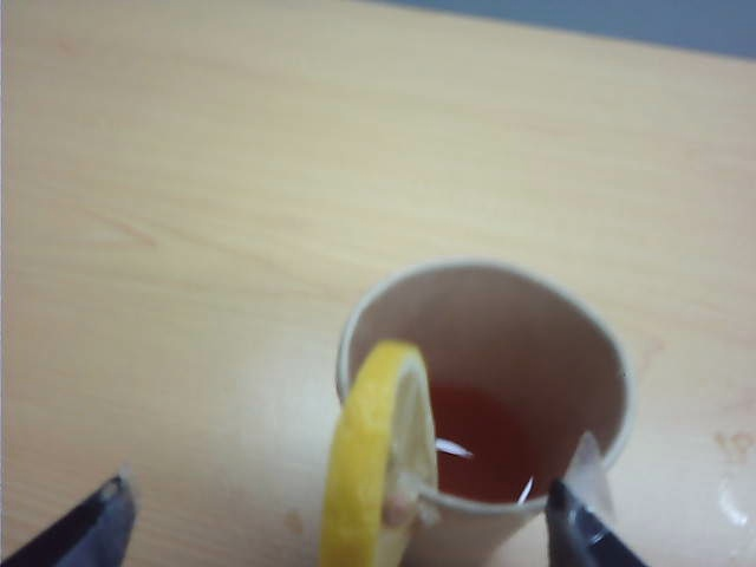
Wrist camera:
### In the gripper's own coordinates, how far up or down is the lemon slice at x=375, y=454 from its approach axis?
Moving 1.0 cm up aligns it.

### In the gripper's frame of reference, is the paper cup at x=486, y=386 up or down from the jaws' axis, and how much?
It's 4.4 cm down in the gripper's frame.

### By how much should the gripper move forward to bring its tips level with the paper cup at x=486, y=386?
Estimated 8.4 cm.

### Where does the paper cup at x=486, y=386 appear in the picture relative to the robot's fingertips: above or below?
The paper cup at x=486, y=386 appears above the robot's fingertips in the picture.

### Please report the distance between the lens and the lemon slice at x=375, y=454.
Approximately 9.1 cm.

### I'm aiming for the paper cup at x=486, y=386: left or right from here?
Right, no doubt.

